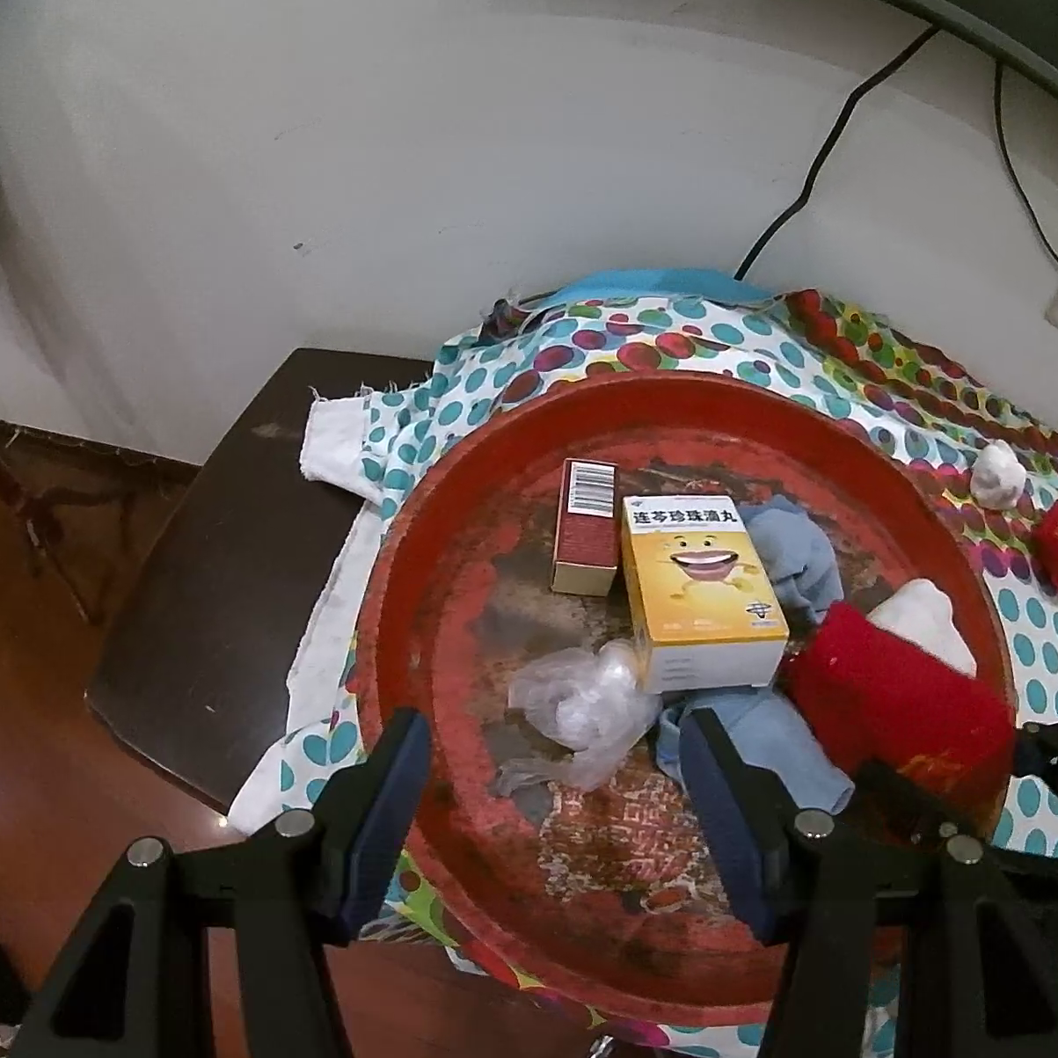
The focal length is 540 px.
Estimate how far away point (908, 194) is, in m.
0.273
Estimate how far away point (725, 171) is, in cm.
31.8
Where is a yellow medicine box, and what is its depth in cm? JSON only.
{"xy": [706, 617], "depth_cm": 18.3}
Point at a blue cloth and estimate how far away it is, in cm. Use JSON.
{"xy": [770, 736], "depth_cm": 19.2}
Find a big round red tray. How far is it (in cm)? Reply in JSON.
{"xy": [594, 891], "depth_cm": 19.5}
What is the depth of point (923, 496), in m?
0.265
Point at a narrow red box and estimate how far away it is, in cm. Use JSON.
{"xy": [585, 538], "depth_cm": 24.6}
